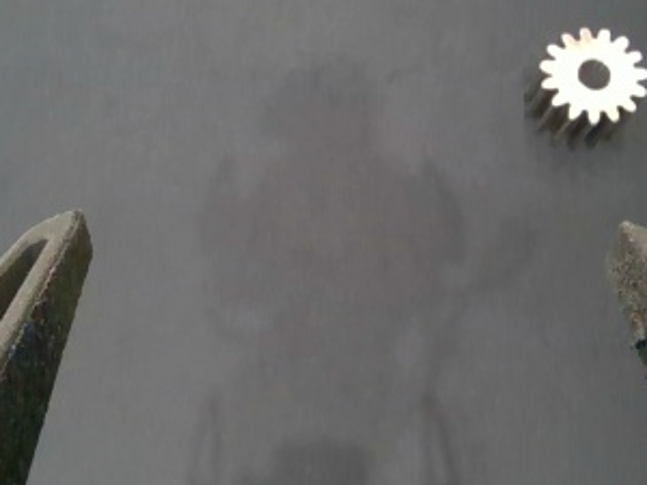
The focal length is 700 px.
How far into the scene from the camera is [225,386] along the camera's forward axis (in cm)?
33.4

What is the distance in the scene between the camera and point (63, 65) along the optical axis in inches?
14.85

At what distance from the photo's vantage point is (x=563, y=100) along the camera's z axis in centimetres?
33.7

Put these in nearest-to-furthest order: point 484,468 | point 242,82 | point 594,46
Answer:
point 484,468 < point 594,46 < point 242,82

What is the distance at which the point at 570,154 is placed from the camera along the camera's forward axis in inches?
14.37

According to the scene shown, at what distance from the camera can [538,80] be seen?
0.357 m

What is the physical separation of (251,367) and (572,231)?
0.173 metres

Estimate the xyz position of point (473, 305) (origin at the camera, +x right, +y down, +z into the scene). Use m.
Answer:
(0.073, 0.031, 0.345)

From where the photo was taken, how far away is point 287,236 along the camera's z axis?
1.160 feet

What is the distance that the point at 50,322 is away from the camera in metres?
0.103

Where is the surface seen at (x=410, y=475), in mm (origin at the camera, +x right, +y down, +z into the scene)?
(40, 108, 324)

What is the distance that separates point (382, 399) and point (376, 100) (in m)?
0.155

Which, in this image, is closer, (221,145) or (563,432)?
(563,432)

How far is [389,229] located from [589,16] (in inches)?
6.45

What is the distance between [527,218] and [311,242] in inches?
4.28

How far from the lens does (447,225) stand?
35.5 cm

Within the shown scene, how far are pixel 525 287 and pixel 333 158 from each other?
11.6cm

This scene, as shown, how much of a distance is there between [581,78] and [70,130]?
26.3 cm

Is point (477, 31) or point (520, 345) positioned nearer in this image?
point (520, 345)

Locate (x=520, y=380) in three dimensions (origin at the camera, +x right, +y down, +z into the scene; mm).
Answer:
(93, 66, 335)

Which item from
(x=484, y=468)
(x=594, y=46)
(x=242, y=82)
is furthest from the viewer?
(x=242, y=82)

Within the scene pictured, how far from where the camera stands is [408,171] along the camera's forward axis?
0.363 meters
